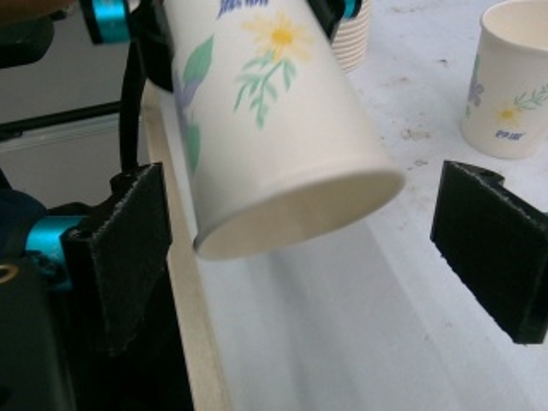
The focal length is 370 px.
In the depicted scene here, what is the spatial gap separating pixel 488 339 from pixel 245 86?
0.539ft

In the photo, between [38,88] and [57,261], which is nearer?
[57,261]

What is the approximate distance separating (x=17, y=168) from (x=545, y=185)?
4.454 feet

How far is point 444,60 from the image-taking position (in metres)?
0.344

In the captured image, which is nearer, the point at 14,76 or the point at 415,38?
the point at 415,38

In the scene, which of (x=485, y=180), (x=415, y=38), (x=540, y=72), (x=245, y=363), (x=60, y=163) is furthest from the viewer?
(x=60, y=163)

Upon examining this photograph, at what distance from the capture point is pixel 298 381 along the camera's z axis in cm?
17.0

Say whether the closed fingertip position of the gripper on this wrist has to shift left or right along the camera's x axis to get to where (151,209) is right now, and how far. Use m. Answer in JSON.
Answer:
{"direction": "left", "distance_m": 0.040}

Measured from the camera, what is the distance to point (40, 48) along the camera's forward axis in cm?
35.4

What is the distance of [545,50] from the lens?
7.64 inches

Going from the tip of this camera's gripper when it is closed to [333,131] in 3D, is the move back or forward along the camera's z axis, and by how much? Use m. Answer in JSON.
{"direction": "back", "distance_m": 0.018}

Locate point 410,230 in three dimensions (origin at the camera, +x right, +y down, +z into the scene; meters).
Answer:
(0.081, 0.015, 0.221)

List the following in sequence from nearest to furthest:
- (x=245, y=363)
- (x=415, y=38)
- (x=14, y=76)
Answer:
(x=245, y=363)
(x=415, y=38)
(x=14, y=76)

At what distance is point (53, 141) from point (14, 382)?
55.85 inches

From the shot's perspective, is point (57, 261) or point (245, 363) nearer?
point (57, 261)

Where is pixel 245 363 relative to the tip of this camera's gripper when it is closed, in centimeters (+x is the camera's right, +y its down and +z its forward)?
(-2.2, 6.9, 6.4)

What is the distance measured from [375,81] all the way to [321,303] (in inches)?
8.67

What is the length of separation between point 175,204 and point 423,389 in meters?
0.176

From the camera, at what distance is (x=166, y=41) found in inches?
4.92

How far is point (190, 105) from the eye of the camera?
109 mm

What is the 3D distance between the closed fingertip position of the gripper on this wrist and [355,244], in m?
0.113

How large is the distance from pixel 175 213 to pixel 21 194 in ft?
0.672

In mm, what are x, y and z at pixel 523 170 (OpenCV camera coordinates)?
(165, -23, 246)

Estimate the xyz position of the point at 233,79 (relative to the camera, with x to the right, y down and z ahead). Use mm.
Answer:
(-11, -35, 102)

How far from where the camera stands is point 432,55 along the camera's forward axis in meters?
0.352

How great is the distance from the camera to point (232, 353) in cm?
18.0

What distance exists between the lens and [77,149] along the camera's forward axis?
47.89 inches
